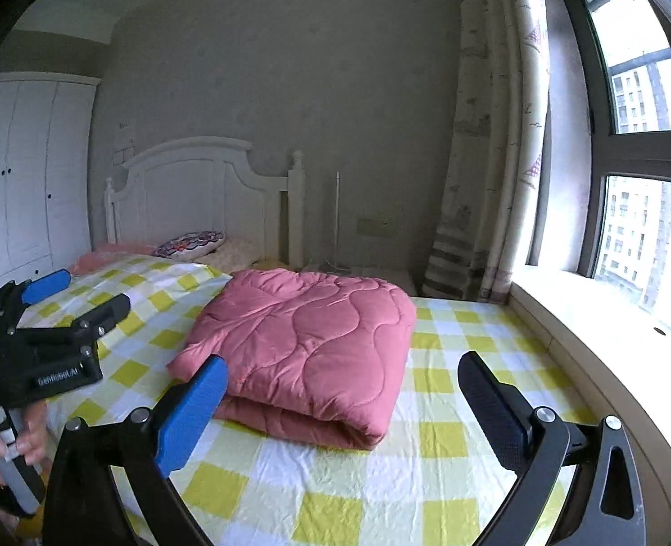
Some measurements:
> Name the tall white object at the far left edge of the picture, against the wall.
It is a white wardrobe with panelled doors.
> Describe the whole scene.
A bedroom has a bed with a white headboard, a yellow and white checked sheet and a folded pink quilt on top. A white wardrobe stands on the left, and a curtain hangs beside a window with a wide sill on the right, with tall buildings outside. Black gripper jaws, some with blue pads, reach into the foreground, and part of a hand shows at the left edge.
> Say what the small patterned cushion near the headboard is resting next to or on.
The small patterned cushion is on the bed, among the pillows in front of the headboard.
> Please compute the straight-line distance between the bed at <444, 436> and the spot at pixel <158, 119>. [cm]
187.2 centimeters
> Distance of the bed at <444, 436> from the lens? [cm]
25.1 centimeters
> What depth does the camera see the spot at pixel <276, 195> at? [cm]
121.8 centimeters
